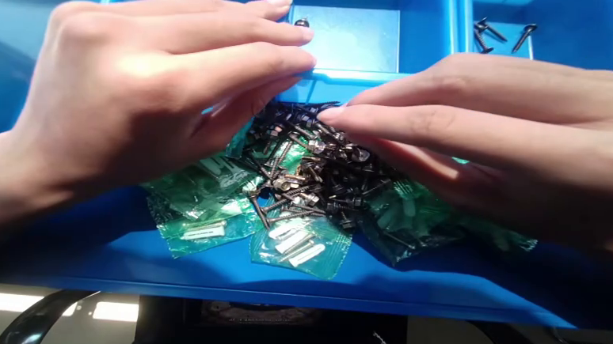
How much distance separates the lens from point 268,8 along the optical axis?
0.12 m

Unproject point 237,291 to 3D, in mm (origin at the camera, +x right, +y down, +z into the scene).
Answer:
(-45, 100, 156)

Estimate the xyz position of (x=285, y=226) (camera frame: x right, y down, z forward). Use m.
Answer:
(-0.014, 0.046, 0.159)

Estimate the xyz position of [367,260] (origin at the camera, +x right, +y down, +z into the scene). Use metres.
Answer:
(0.036, 0.073, 0.167)

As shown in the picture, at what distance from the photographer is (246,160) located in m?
0.15

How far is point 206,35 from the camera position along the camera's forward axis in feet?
0.25

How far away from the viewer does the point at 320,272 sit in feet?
0.53

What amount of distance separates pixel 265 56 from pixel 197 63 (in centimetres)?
2.7

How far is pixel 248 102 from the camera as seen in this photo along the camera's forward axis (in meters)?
0.11

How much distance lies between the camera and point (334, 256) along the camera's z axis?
0.16 metres

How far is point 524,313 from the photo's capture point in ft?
0.59

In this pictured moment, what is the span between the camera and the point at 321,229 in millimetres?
164

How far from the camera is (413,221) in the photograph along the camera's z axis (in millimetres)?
169
